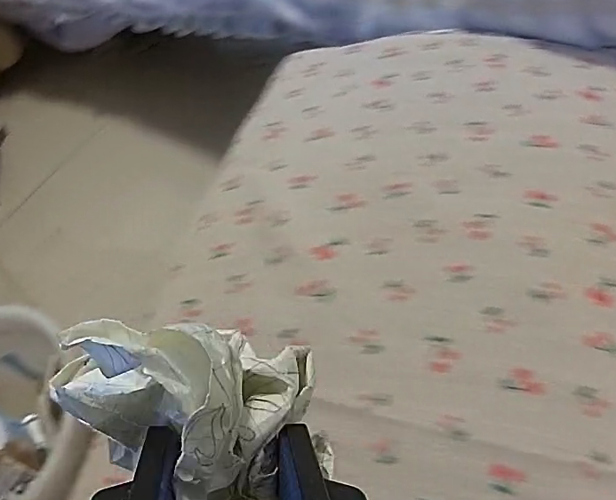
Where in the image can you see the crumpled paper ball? column 200, row 390
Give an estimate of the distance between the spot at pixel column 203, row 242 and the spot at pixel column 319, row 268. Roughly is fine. 9 centimeters
